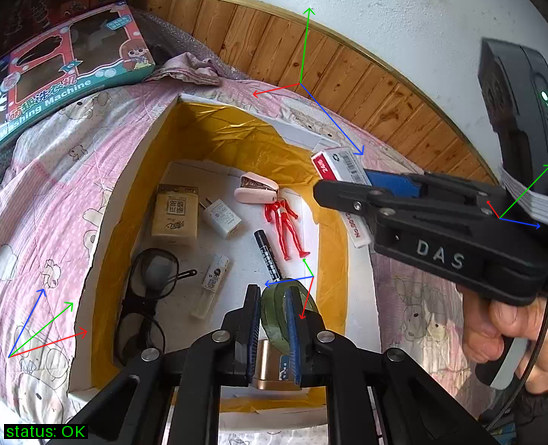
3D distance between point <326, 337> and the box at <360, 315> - 14 cm
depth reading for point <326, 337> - 7 cm
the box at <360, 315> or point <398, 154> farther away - Point <398, 154>
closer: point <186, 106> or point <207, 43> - Point <186, 106>
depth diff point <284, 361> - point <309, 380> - 13 cm
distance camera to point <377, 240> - 9 cm
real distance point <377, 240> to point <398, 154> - 70 cm
